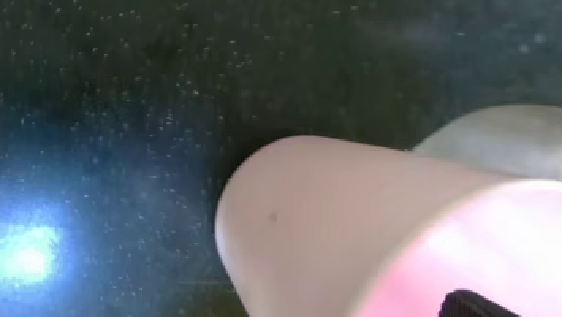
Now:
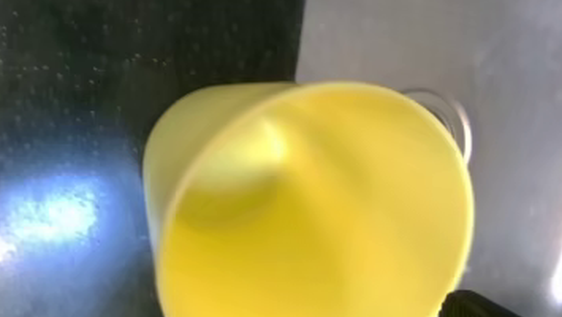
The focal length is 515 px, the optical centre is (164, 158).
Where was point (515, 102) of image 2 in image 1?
out of view
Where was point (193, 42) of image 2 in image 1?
out of view
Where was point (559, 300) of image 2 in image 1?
out of view
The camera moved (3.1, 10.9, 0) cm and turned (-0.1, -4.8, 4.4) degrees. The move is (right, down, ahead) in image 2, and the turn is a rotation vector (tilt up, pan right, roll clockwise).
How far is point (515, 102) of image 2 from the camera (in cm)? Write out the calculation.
Match in image 1: out of view, so can't triangulate
Depth ≈ 22.9 cm
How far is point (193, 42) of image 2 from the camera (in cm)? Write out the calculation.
Match in image 1: out of view, so can't triangulate
Depth ≈ 18.7 cm
